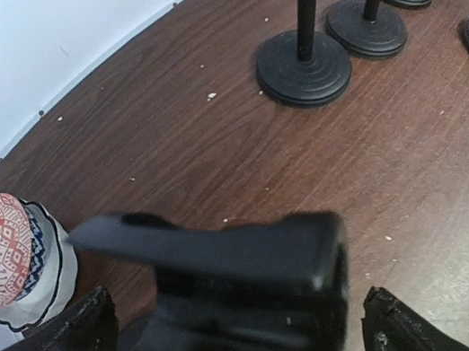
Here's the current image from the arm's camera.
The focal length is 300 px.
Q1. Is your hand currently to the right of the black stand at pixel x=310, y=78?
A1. Nope.

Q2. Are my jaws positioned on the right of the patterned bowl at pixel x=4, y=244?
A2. Yep.

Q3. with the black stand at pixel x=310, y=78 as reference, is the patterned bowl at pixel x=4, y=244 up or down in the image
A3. Down.

